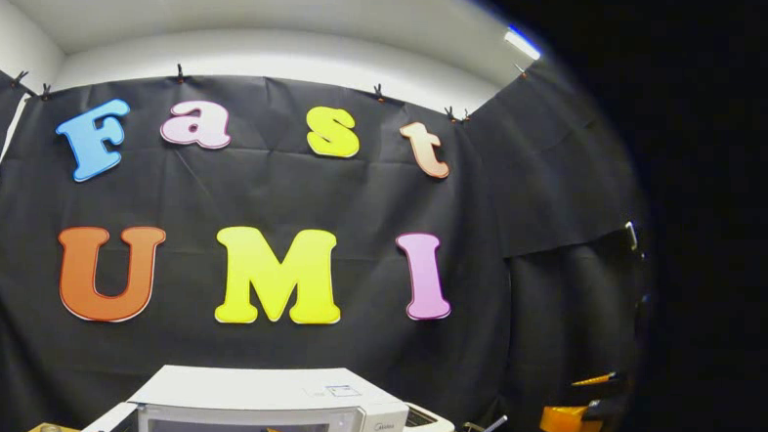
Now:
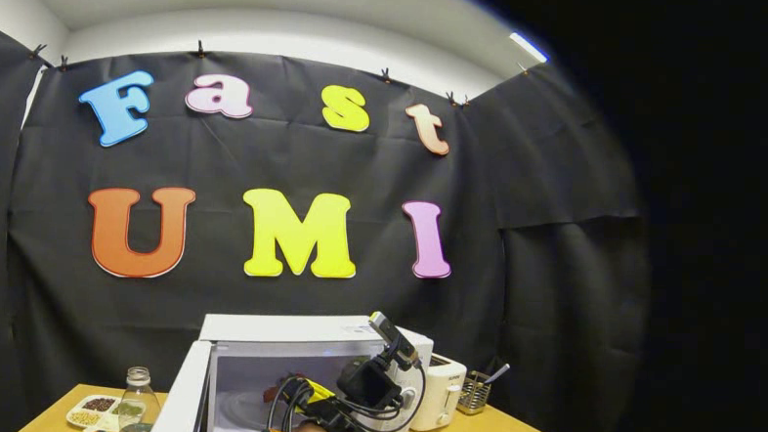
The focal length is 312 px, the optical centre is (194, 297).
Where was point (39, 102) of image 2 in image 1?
[19, 133]
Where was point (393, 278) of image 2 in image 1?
[384, 321]
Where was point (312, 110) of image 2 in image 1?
[296, 136]
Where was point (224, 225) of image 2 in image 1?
[195, 267]
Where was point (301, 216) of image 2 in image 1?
[280, 256]
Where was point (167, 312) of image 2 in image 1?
[132, 358]
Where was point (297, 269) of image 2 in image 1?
[274, 315]
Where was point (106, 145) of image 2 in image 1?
[80, 180]
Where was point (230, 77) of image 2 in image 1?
[208, 104]
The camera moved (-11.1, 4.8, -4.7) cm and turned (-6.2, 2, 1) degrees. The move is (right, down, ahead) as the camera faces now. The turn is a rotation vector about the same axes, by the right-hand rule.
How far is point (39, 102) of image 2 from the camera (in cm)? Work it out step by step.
In image 1: (19, 133)
Lens distortion: too large to triangulate
Depth by eye ~ 77.5 cm
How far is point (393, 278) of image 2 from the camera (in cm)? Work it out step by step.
In image 1: (384, 321)
Lens distortion: too large to triangulate
Depth by eye ~ 80.6 cm
